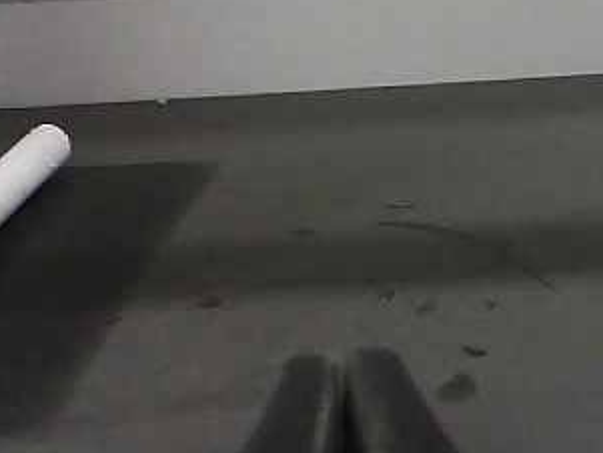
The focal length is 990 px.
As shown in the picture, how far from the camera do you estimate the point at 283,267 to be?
611 mm

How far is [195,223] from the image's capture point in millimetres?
694

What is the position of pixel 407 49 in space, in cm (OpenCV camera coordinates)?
(11.3, -18.8, 103.3)

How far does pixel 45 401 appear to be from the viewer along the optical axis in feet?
1.575

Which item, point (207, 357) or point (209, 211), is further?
point (209, 211)

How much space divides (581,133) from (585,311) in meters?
0.347

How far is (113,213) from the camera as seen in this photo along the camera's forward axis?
0.728 meters

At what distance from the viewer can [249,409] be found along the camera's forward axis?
462 mm

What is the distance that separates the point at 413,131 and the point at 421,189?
0.159m

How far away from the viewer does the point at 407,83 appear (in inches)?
41.28

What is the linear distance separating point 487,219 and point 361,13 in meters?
0.419

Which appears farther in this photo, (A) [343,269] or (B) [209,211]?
(B) [209,211]

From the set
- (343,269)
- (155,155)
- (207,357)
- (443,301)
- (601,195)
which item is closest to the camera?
(207,357)

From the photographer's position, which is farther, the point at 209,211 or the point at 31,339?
the point at 209,211

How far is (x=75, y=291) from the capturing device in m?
0.598

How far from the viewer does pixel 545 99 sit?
3.138ft

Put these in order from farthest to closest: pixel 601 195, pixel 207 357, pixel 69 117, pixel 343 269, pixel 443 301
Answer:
pixel 69 117 > pixel 601 195 > pixel 343 269 > pixel 443 301 > pixel 207 357

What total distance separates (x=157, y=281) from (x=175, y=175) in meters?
0.213

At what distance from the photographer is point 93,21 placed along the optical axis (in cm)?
102.3

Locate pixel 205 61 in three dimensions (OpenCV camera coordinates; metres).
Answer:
(-0.103, -0.175, 1.040)

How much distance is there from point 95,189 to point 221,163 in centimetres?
10.7

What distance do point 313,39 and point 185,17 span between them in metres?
0.136

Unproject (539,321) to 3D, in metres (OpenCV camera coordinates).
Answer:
(0.127, 0.051, 0.521)
